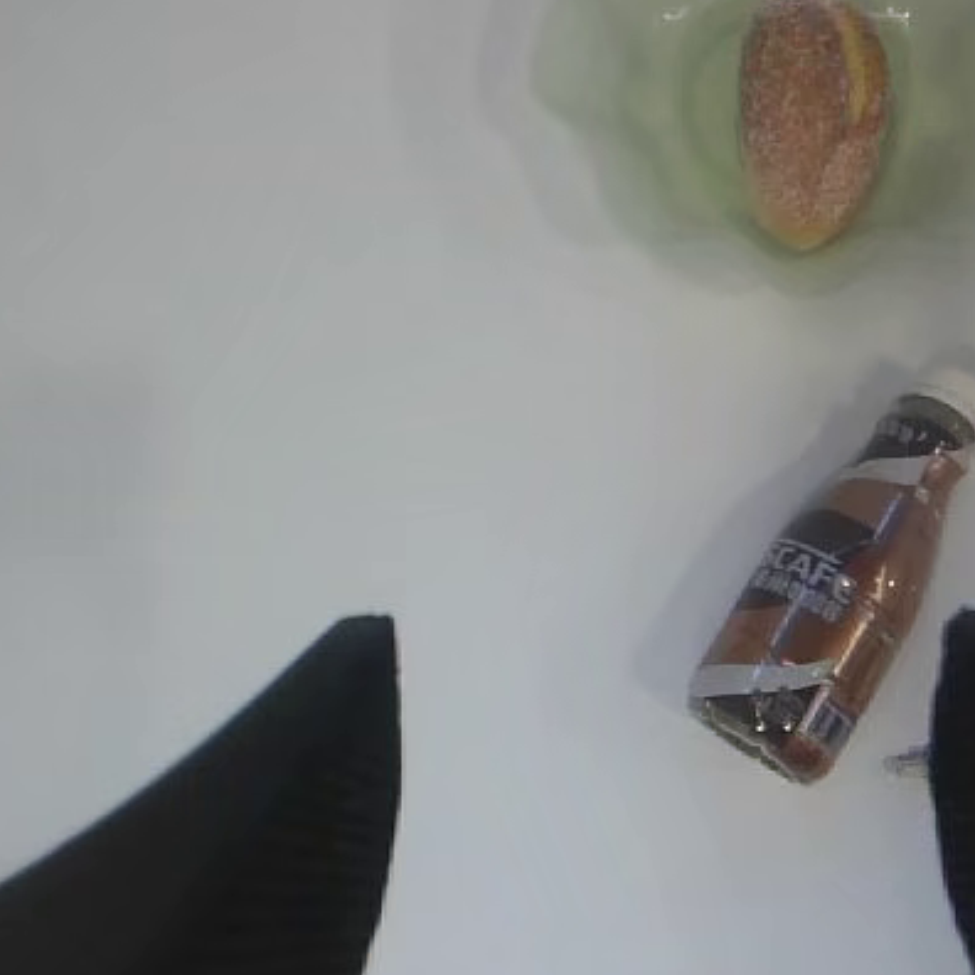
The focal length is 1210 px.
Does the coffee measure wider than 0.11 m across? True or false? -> false
